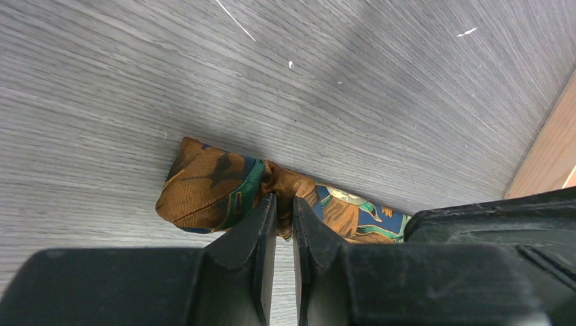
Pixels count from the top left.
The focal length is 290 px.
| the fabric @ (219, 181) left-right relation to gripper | left |
